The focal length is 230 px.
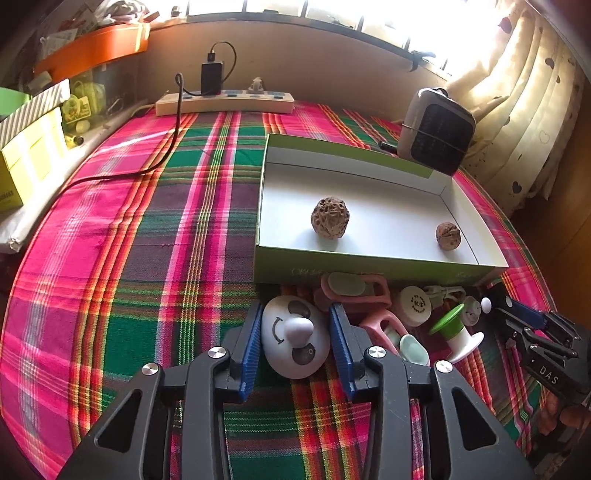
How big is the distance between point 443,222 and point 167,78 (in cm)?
62.1

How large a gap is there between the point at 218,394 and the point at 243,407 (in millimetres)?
45

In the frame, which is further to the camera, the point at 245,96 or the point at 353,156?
the point at 245,96

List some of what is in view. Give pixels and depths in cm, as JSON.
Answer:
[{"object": "power strip", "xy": [225, 103], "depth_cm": 31.5}, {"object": "round white cap", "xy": [416, 305], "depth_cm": 12.7}, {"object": "green-and-white spool", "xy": [456, 332], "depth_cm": 11.4}, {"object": "green-walled white box", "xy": [369, 267], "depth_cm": 12.7}]

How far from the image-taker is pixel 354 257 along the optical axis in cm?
11.9

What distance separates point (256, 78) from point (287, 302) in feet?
1.402

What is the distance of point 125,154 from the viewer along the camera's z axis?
0.672 ft

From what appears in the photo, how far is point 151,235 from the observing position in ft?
0.477

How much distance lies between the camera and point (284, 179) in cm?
20.8

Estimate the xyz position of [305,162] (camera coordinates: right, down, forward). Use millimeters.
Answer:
(11, -92, 224)

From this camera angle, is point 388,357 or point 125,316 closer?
point 388,357

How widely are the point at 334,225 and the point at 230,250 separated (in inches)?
2.85

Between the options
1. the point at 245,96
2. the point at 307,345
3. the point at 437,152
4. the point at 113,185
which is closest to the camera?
the point at 307,345

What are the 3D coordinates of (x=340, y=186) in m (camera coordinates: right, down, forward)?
(0.045, -0.065, 0.218)

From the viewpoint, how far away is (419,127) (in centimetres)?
25.0

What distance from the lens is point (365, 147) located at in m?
0.306

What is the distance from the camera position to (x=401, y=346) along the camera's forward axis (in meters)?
0.105

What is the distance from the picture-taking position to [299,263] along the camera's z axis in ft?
0.393
